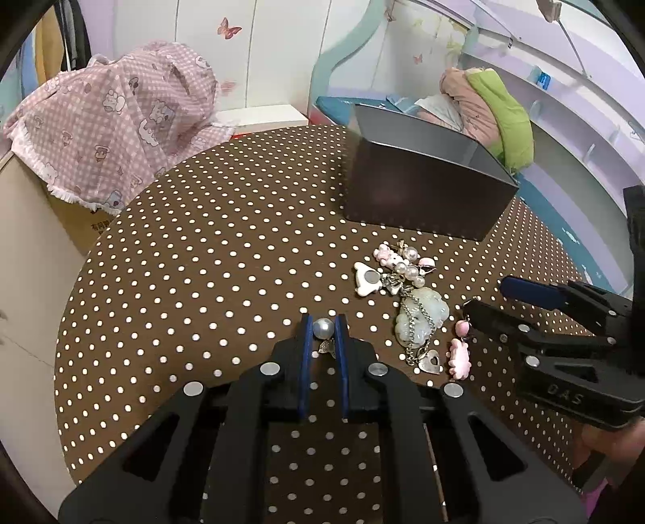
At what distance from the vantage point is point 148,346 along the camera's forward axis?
0.346 ft

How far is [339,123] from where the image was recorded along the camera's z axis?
1.063m

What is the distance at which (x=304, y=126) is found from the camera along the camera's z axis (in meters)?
0.296

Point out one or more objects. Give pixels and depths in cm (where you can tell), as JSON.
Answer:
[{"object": "pearl earring", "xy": [323, 329], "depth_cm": 12.4}, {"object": "pink checked cloth", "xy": [117, 117]}, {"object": "brown polka-dot tablecloth", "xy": [226, 258], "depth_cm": 15.1}, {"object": "chain", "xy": [421, 319]}, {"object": "pink charm", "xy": [460, 357], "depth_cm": 12.2}]

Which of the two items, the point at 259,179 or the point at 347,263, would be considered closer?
the point at 347,263

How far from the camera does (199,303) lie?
12.8 centimetres

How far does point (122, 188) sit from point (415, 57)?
1787mm

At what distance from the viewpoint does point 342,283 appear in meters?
0.152

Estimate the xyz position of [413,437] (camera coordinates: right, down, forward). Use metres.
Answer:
(0.022, 0.042, 0.045)

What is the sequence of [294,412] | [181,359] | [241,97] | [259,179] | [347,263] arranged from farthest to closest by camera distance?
[241,97], [259,179], [347,263], [181,359], [294,412]

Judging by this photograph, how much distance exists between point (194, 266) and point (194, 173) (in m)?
0.112

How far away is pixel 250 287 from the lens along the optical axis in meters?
0.141

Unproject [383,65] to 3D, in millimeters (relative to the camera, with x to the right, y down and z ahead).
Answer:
(387, -1235, 1173)

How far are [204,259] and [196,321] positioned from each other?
0.044 meters

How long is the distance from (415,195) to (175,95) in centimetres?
86.4

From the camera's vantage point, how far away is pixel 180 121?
2.255 ft

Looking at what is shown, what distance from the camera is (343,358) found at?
8.6 cm

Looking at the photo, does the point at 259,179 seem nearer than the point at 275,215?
No
